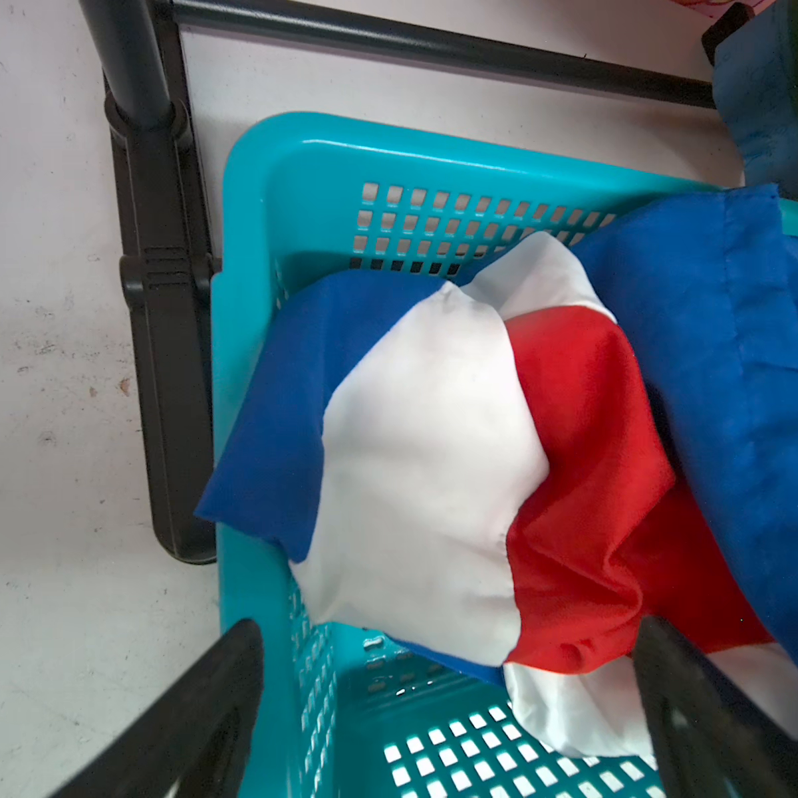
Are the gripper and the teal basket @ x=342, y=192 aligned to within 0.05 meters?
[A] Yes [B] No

B

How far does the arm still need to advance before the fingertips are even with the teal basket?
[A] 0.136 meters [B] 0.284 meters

A

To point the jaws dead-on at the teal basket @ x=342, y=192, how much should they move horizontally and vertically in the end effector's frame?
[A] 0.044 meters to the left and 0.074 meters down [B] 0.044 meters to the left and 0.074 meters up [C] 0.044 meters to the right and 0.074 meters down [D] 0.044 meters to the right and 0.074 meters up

B

